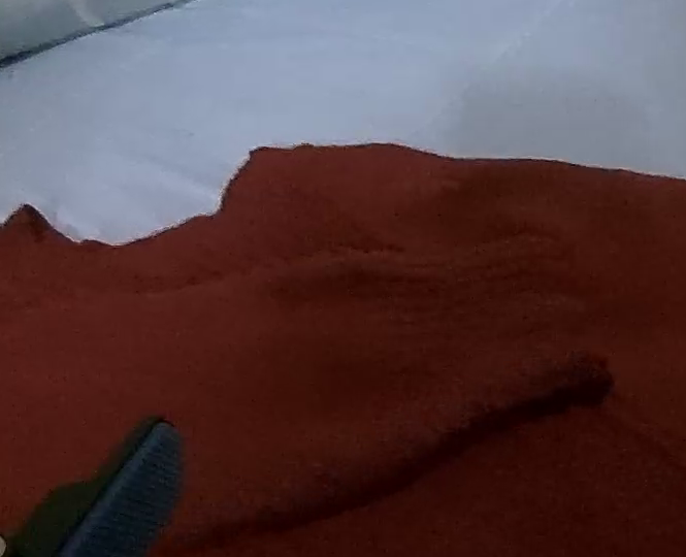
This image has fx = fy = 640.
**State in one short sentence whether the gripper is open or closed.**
I can't tell, because only part of the gripper is in view.

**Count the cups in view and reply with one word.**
Zero

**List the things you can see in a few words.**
Reddish-brown cloth, pale bluish-white sheet, dark gripper finger

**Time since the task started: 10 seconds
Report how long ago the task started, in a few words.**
10 seconds ago

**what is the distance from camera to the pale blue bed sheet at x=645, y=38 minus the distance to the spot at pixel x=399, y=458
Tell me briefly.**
The pale blue bed sheet at x=645, y=38 is farther by 13.7 cm.

